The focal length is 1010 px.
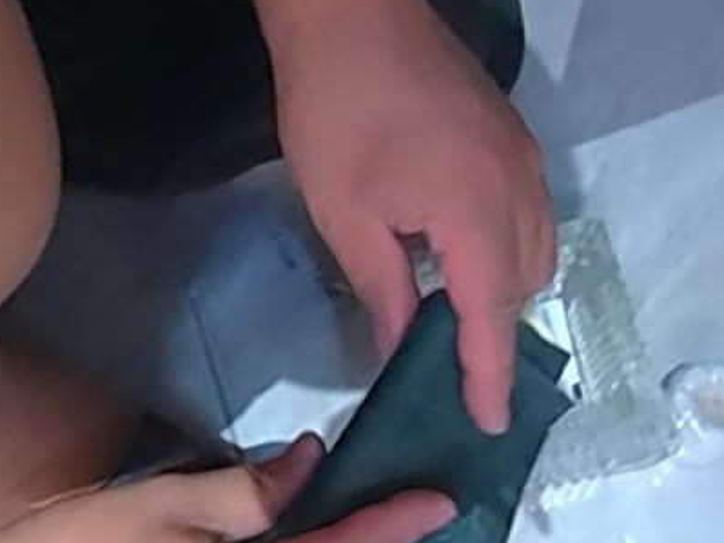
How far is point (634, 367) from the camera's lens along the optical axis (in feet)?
1.787

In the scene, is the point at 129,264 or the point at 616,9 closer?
the point at 129,264

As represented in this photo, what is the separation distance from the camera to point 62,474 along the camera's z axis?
1.584ft

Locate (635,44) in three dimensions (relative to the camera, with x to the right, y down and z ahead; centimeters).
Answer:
(19.4, -15.9, 71.3)

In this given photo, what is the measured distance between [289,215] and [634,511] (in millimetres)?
273

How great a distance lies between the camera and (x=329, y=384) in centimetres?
59.5

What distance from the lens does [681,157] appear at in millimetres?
662

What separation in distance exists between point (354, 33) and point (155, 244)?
31.5cm

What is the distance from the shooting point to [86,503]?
329 mm

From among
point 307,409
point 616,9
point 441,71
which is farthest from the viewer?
point 616,9

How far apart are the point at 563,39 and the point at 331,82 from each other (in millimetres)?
405

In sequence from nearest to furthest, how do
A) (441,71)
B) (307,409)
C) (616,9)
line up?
(441,71)
(307,409)
(616,9)

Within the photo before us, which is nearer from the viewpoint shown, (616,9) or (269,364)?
(269,364)

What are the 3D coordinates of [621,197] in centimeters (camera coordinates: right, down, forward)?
(17.1, -4.9, 65.9)

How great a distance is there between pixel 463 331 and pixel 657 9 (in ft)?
1.520

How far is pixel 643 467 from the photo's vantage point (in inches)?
21.79

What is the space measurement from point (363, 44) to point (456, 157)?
49 millimetres

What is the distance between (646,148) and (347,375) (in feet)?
0.823

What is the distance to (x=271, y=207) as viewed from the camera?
63.9 centimetres

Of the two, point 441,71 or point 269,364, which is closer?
point 441,71

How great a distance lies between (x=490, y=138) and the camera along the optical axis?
0.345 m

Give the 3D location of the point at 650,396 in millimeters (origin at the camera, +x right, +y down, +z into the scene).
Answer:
(161, 70, 552)

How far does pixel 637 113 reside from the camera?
2.270ft
